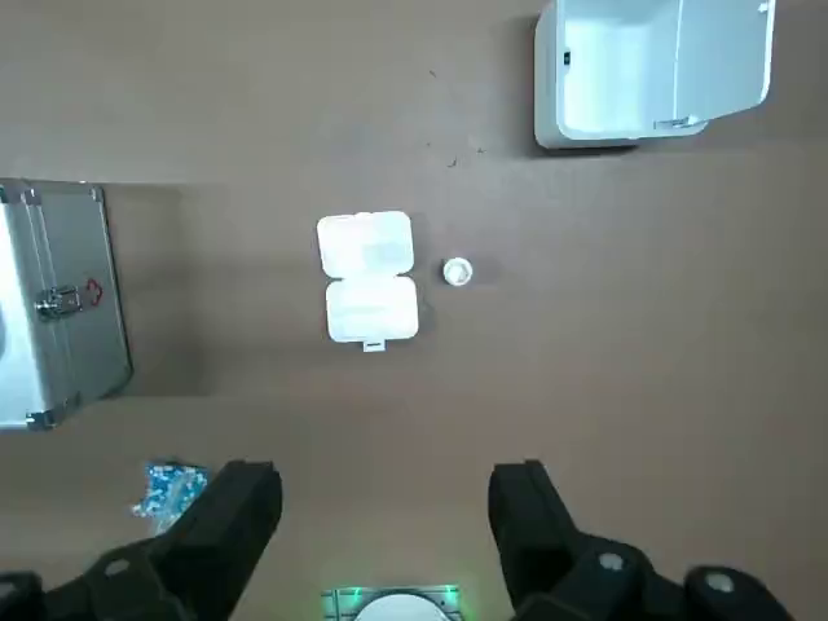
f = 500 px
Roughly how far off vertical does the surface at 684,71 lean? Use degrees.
1 degree
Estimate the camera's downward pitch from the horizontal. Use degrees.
78 degrees
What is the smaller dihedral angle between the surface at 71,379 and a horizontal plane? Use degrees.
90 degrees
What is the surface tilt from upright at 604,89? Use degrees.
89 degrees
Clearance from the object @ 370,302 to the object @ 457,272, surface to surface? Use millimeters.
36 mm
